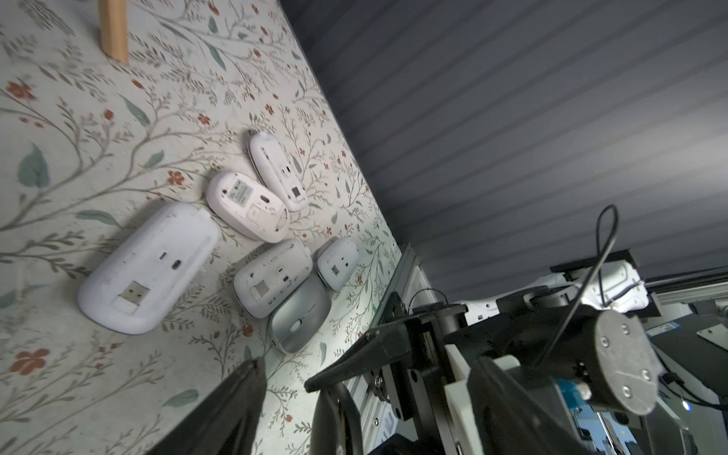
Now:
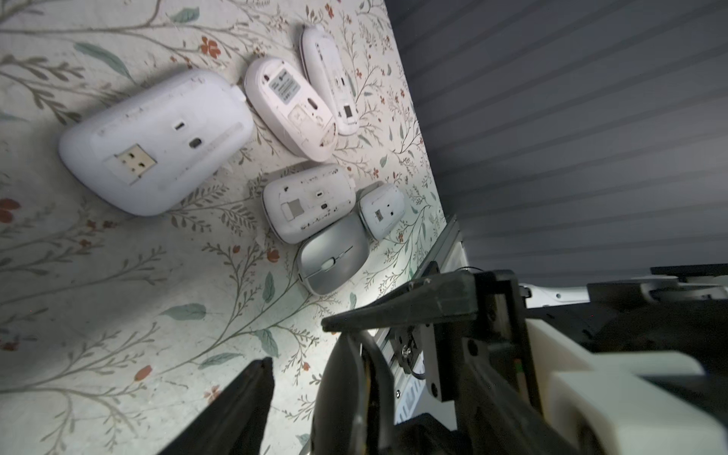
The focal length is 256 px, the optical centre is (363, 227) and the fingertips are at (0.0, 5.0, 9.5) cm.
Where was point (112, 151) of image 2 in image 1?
[116, 292]
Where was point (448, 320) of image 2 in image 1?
[394, 361]
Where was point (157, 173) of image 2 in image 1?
[151, 297]
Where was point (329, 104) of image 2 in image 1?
[279, 193]
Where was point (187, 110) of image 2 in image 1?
[167, 241]
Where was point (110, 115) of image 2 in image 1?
[111, 265]
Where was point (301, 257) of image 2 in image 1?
[272, 326]
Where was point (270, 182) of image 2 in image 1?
[238, 271]
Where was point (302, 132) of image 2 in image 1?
[259, 225]
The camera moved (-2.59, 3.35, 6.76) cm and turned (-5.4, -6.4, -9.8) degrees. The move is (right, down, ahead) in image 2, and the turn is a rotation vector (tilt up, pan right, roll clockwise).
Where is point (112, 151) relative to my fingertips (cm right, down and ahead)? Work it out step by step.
In image 1: (116, 292)
Lens distortion: small, but non-square pixels can throw off triangulation
Estimated depth ≈ 13.2 cm
Right of the camera ≈ -13.0 cm
Down from the camera ≈ -3.7 cm
Offset = (right, down, depth) - fingertips = (-13.0, -3.7, 13.2) - (0.0, 5.0, 9.5) = (-13.0, -8.7, 3.7) cm
If I closed now, would that point be between the fingertips? no
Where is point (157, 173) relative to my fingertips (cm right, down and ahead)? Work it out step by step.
In image 1: (151, 297)
Lens distortion: small, but non-square pixels can throw off triangulation
Estimated depth ≈ 14.5 cm
Right of the camera ≈ -11.7 cm
Down from the camera ≈ -2.9 cm
Offset = (right, down, depth) - fingertips = (-11.7, -2.9, 14.5) - (0.0, 5.0, 9.5) = (-11.7, -7.9, 5.0) cm
If I closed now, would that point be between the fingertips? no
